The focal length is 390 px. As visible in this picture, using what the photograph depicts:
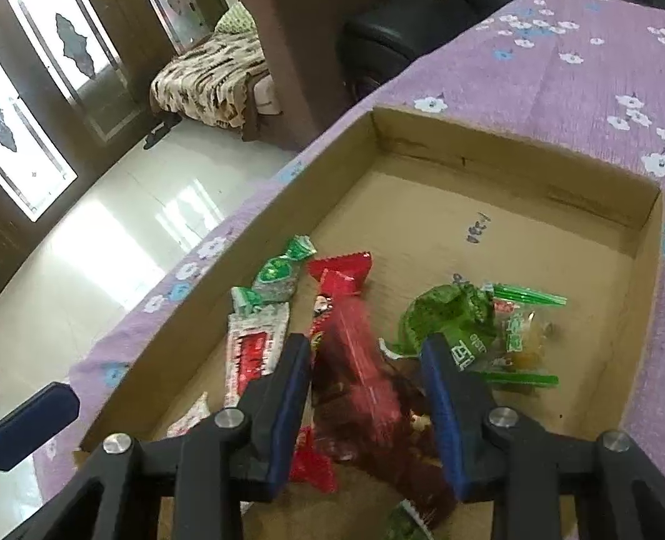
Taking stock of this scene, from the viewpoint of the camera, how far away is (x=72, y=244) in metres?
2.063

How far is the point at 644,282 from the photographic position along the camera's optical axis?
0.445ft

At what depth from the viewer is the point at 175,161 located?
6.932 ft

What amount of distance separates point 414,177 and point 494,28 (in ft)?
0.902

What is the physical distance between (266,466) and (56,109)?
117.68 inches

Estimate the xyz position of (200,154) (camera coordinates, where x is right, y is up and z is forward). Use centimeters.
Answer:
(-76.4, 64.9, 204.0)

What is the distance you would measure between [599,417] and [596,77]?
31.2 cm

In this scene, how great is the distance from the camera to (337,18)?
110.8 centimetres

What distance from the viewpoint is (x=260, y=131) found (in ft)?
5.370

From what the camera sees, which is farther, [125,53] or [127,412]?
[125,53]

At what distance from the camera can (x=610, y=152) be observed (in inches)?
8.20

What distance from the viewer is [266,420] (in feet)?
0.265

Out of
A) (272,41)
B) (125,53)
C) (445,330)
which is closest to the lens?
(445,330)

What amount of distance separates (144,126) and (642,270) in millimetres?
3099

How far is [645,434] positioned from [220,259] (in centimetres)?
23.9

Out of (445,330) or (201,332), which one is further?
(201,332)

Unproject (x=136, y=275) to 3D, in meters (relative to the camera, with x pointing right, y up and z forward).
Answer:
(-0.914, -0.037, 1.623)

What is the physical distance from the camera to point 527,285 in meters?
0.181

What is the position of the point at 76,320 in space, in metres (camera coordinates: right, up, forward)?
(-1.287, -0.273, 1.604)

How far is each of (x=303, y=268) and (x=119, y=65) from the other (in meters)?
2.968

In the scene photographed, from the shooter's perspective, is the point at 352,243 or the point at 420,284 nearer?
the point at 420,284

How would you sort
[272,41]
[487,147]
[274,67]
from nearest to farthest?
1. [487,147]
2. [272,41]
3. [274,67]

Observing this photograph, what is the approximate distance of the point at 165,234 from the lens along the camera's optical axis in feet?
5.611
